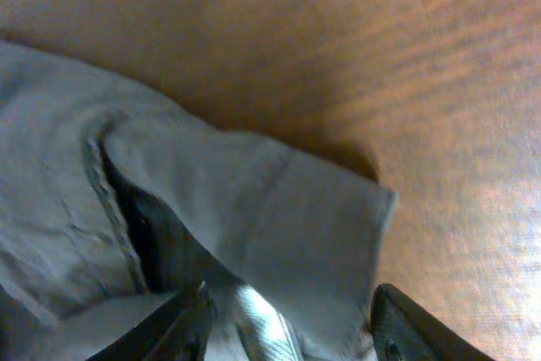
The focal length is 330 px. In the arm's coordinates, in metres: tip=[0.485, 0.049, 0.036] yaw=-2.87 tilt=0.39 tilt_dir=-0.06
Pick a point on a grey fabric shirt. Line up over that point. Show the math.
Grey fabric shirt: pixel (279, 212)
Where the gripper would land: (308, 269)
Gap right in the picture ≈ -0.013 m
Gap up in the picture ≈ 0.016 m
Picture right, in the arm's axes = (cos(yaw), sin(yaw)) = (cos(-2.87), sin(-2.87)) = (-0.963, -0.268)
Picture up, in the arm's axes = (-sin(yaw), cos(yaw)) = (0.268, -0.963)
Move = gap right × picture right + gap up × picture up = -0.013 × (-0.963, -0.268) + 0.016 × (0.268, -0.963) = (0.017, -0.012) m
Target = tip + move = (0.485, 0.049) + (0.017, -0.012) = (0.502, 0.037) m
Length of the move = √(0.017² + (-0.012)²) = 0.021 m
Already lined up (within 0.02 m)? 0.021 ≥ 0.02, so no
